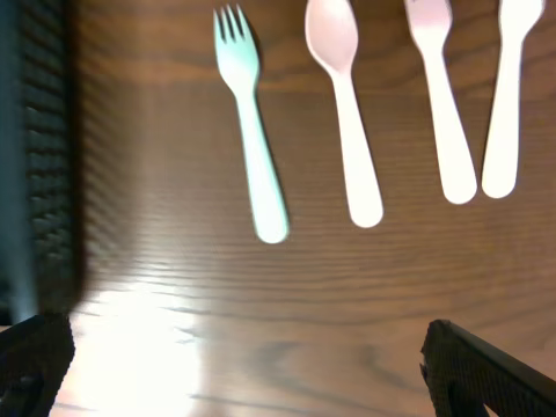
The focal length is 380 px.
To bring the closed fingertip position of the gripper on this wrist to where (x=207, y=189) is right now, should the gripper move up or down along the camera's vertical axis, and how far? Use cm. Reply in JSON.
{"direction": "up", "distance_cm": 4.8}

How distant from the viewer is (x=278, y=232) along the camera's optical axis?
0.893 ft

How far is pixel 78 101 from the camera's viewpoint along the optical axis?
9.90 inches

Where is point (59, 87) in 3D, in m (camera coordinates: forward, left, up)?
(0.229, 0.141, 0.078)

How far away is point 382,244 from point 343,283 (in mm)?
40

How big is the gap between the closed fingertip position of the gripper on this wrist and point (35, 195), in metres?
0.168

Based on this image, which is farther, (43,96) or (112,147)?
(112,147)

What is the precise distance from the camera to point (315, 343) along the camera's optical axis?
28.6 cm

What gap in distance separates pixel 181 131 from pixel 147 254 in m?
0.093

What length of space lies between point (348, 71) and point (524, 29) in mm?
114

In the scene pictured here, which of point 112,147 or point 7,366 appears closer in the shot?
point 7,366

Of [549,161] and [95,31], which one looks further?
[549,161]

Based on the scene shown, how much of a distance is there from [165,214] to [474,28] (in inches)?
9.72

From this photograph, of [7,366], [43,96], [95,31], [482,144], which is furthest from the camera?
[482,144]

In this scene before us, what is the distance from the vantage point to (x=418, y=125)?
26.8cm

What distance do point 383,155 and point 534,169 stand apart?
0.347 feet

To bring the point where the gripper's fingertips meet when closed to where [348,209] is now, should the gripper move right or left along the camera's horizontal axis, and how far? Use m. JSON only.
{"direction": "right", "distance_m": 0.058}

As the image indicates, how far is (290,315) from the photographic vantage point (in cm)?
28.1

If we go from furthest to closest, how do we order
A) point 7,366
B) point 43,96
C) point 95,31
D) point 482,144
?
1. point 482,144
2. point 95,31
3. point 43,96
4. point 7,366

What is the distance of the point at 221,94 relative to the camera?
0.257 metres

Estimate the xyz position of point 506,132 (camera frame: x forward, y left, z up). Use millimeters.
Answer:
(270, -156, 52)

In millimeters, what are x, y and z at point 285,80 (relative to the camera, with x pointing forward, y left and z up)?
(259, -5, 88)

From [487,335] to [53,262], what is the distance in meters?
0.309

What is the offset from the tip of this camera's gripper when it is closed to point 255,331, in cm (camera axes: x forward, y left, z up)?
(18.7, 0.9, -5.8)

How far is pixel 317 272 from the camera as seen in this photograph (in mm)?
278

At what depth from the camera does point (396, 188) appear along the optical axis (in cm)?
27.3

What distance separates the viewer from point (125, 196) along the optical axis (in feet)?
0.861
